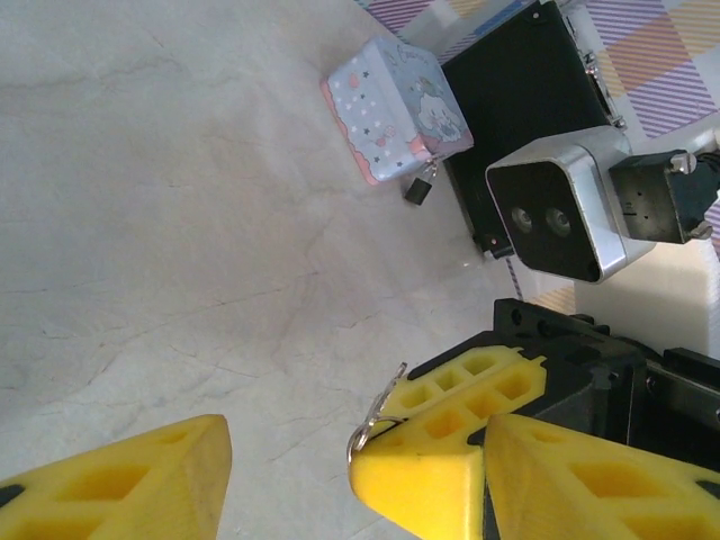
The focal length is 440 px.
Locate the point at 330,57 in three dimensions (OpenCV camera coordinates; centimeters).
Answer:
(-2.7, -24.4, 50.3)

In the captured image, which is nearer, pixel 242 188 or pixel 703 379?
pixel 703 379

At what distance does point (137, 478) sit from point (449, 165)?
646 millimetres

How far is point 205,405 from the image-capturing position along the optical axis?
24.2cm

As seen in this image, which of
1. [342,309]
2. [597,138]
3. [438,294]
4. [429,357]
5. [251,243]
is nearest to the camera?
[597,138]

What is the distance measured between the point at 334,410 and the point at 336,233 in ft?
0.50

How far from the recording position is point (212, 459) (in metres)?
0.08

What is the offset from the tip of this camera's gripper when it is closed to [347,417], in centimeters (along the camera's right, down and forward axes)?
(-0.6, 7.2, 23.2)

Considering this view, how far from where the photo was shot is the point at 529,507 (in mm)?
72

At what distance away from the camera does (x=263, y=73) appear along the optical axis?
39.1cm

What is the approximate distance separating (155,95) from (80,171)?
0.09m

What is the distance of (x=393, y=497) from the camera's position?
120 mm

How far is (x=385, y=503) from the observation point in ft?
0.40

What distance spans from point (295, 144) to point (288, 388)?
0.704ft

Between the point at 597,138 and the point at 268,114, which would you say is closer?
the point at 597,138

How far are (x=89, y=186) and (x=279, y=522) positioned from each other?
21.5 cm

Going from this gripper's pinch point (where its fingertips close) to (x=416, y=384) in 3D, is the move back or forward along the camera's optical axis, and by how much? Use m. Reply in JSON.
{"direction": "forward", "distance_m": 0.054}

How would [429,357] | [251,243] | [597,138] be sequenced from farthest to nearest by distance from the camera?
[429,357]
[251,243]
[597,138]

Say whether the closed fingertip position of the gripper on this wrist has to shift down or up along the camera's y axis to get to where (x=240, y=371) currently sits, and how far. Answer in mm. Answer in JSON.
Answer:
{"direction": "down", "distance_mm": 26}

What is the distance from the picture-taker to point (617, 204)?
0.395ft

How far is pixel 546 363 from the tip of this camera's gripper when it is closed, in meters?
0.07

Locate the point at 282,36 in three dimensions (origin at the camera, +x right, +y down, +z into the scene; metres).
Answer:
(-0.071, -0.236, 0.440)

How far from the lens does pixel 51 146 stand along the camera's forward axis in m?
0.23

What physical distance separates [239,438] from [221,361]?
45 millimetres

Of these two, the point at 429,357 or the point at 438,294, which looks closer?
the point at 429,357

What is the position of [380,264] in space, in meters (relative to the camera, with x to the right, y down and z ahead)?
(0.027, -0.006, 0.431)

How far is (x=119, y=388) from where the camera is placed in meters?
0.21
